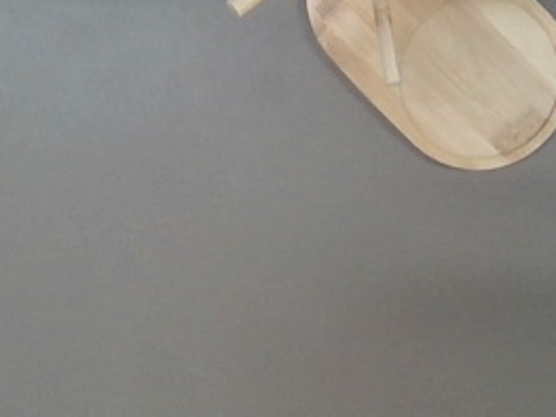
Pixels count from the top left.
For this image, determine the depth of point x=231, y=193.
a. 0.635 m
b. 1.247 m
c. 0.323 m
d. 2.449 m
a
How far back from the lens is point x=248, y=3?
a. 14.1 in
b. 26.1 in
a
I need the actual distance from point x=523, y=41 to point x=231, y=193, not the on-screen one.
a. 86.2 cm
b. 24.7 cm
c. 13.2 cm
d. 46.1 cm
b
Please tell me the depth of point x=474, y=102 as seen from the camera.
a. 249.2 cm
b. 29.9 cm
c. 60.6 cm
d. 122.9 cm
c
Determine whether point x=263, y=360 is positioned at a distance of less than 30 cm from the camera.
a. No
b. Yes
a
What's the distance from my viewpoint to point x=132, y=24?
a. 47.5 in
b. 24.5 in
b
